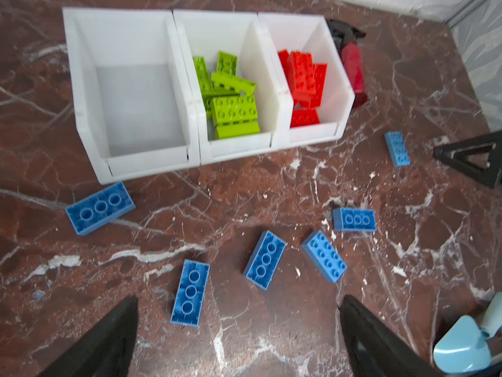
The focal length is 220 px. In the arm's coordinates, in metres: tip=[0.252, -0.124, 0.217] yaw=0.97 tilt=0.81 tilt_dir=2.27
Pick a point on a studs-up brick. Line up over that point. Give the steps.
Studs-up brick: pixel (324, 256)
Spot straight below the gripper: (194, 277)
Gap right in the image ≈ 0.181 m
Gap up in the image ≈ 0.020 m
Image right, in the arm's axes = (cos(yaw), sin(yaw)) = (cos(0.97), sin(0.97)) = (0.565, 0.825)
Image up, in the arm's axes = (-sin(yaw), cos(yaw)) = (-0.825, 0.565)
Move = gap right × image right + gap up × image up = 0.181 × (0.565, 0.825) + 0.020 × (-0.825, 0.565) = (0.086, 0.161) m
New position = tip + move = (0.252, -0.124) + (0.086, 0.161) = (0.338, 0.037) m
Length of the move = √(0.086² + 0.161²) = 0.183 m
Lined up to begin with (within 0.02 m)? 0.183 ≥ 0.02, so no
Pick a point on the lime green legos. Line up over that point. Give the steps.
Lime green legos: pixel (233, 102)
Spot straight below the gripper: (194, 277)
Gap right in the image ≈ 0.039 m
Gap up in the image ≈ 0.214 m
Image right, in the arm's axes = (cos(yaw), sin(yaw)) = (cos(0.97), sin(0.97)) = (0.565, 0.825)
Image up, in the arm's axes = (-sin(yaw), cos(yaw)) = (-0.825, 0.565)
Move = gap right × image right + gap up × image up = 0.039 × (0.565, 0.825) + 0.214 × (-0.825, 0.565) = (-0.155, 0.153) m
New position = tip + move = (0.252, -0.124) + (-0.155, 0.153) = (0.097, 0.029) m
Length of the move = √((-0.155)² + 0.153²) = 0.218 m
Lined up to begin with (within 0.02 m)? 0.218 ≥ 0.02, so no
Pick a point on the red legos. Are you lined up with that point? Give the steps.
Red legos: pixel (304, 77)
Spot straight below the gripper: (194, 277)
Gap right in the image ≈ 0.132 m
Gap up in the image ≈ 0.243 m
Image right, in the arm's axes = (cos(yaw), sin(yaw)) = (cos(0.97), sin(0.97)) = (0.565, 0.825)
Image up, in the arm's axes = (-sin(yaw), cos(yaw)) = (-0.825, 0.565)
Move = gap right × image right + gap up × image up = 0.132 × (0.565, 0.825) + 0.243 × (-0.825, 0.565) = (-0.126, 0.246) m
New position = tip + move = (0.252, -0.124) + (-0.126, 0.246) = (0.126, 0.122) m
Length of the move = √((-0.126)² + 0.246²) = 0.276 m
Lined up (within 0.02 m)? 0.276 ≥ 0.02, so no
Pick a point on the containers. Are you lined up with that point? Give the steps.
Containers: pixel (81, 87)
Spot straight below the gripper: (194, 277)
Gap right in the image ≈ -0.131 m
Gap up in the image ≈ 0.181 m
Image right, in the arm's axes = (cos(yaw), sin(yaw)) = (cos(0.97), sin(0.97)) = (0.565, 0.825)
Image up, in the arm's axes = (-sin(yaw), cos(yaw)) = (-0.825, 0.565)
Move = gap right × image right + gap up × image up = -0.131 × (0.565, 0.825) + 0.181 × (-0.825, 0.565) = (-0.223, -0.006) m
New position = tip + move = (0.252, -0.124) + (-0.223, -0.006) = (0.029, -0.130) m
Length of the move = √((-0.223)² + (-0.006)²) = 0.223 m
Lined up (within 0.02 m)? 0.223 ≥ 0.02, so no
